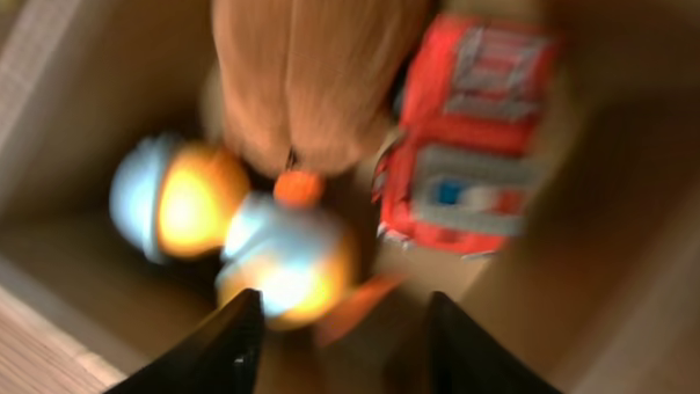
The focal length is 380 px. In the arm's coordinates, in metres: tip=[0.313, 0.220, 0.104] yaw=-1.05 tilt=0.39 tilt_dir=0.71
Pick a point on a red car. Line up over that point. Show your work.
Red car: at (452, 179)
Spot straight below the gripper: (353, 253)
Error right in the image ≈ 0.037 m
Error up in the image ≈ 0.035 m
Image right, in the arm's axes = (cos(yaw), sin(yaw)) = (cos(-1.05), sin(-1.05)) = (0.498, -0.867)
Image up, in the arm's axes = (-sin(yaw), cos(yaw)) = (0.867, 0.498)
Move = error right × image right + error up × image up = 0.037 × (0.498, -0.867) + 0.035 × (0.867, 0.498) = (0.049, -0.015) m
New position = tip + move = (0.313, 0.220) + (0.049, -0.015) = (0.362, 0.205) m
Length of the move = √(0.049² + (-0.015)²) = 0.051 m
Lined up before the move (within 0.02 m)? 0.051 ≥ 0.02, so no
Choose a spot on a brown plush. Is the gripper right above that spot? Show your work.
Brown plush: at (318, 34)
Spot straight below the gripper: (353, 253)
Error right in the image ≈ -0.010 m
Error up in the image ≈ 0.081 m
Image right, in the arm's axes = (cos(yaw), sin(yaw)) = (cos(-1.05), sin(-1.05)) = (0.498, -0.867)
Image up, in the arm's axes = (-sin(yaw), cos(yaw)) = (0.867, 0.498)
Move = error right × image right + error up × image up = -0.010 × (0.498, -0.867) + 0.081 × (0.867, 0.498) = (0.065, 0.049) m
New position = tip + move = (0.313, 0.220) + (0.065, 0.049) = (0.378, 0.269) m
Length of the move = √(0.065² + 0.049²) = 0.081 m
Lined up (within 0.02 m)? 0.081 ≥ 0.02, so no
